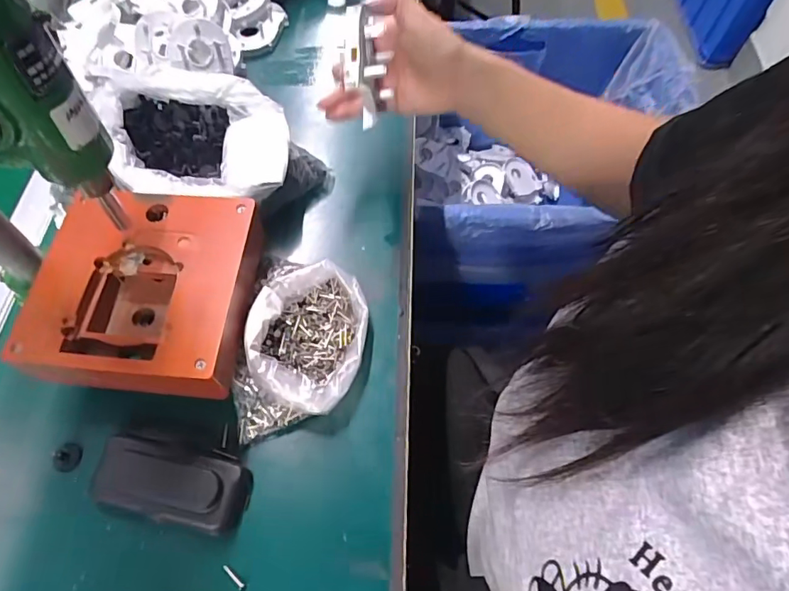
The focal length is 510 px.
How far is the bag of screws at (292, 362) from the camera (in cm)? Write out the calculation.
Edges: (284, 259), (244, 445)
Actual size ≈ 14.7 cm
Apparent size = sqrt((284 - 244)^2 + (445 - 259)^2) = 190 px
Distance from the camera = focal length * actual size / apparent size = 510 * 14.7 / 190 = 39.5 cm
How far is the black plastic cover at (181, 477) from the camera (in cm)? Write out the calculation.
Edges: (99, 462), (249, 499)
Actual size ≈ 10.8 cm
Apparent size = sqrt((249 - 99)^2 + (499 - 462)^2) = 154 px
Distance from the camera = focal length * actual size / apparent size = 510 * 10.8 / 154 = 35.8 cm
